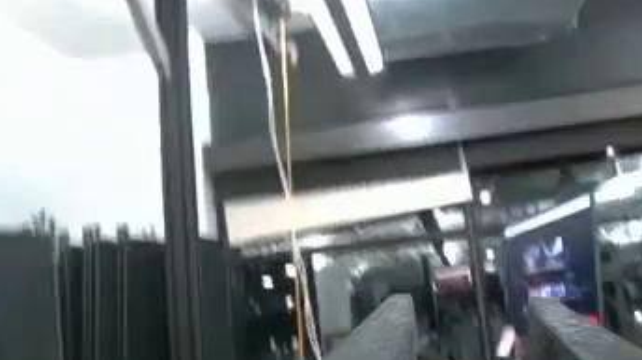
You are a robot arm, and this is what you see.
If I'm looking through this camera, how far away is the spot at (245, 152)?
3720 mm

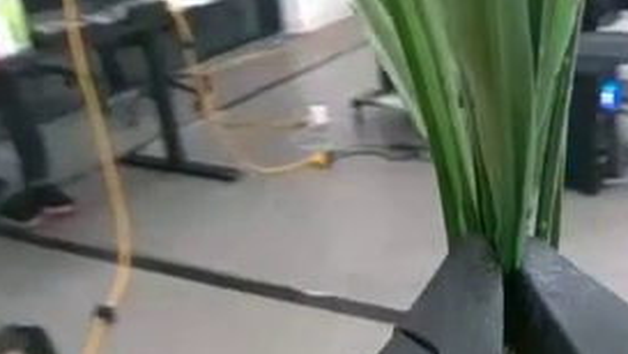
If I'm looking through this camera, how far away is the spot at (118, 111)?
4351 mm

